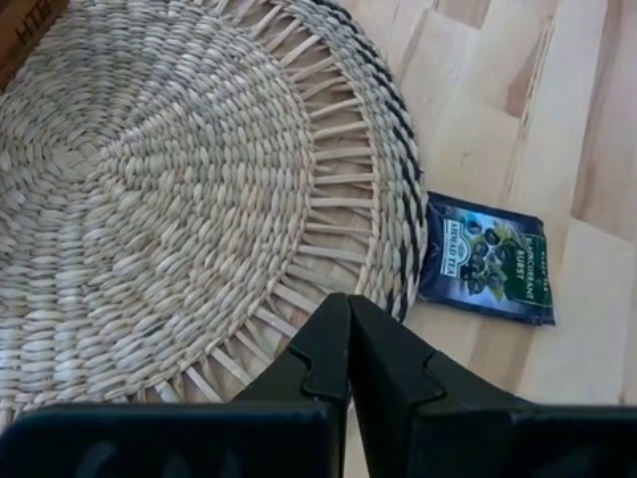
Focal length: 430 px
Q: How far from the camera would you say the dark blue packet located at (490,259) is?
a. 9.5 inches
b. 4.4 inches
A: a
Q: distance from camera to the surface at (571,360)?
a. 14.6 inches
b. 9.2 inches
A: b
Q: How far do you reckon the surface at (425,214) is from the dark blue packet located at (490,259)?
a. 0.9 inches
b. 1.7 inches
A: b
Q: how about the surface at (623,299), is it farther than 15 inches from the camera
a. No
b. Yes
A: a
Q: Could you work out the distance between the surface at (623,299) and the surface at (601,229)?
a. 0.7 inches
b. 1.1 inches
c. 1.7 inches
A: c
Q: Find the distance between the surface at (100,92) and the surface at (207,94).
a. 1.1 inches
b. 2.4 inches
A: b
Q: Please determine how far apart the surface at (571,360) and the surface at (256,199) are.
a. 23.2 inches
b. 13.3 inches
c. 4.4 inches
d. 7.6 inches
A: d
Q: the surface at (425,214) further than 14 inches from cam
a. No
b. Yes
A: a
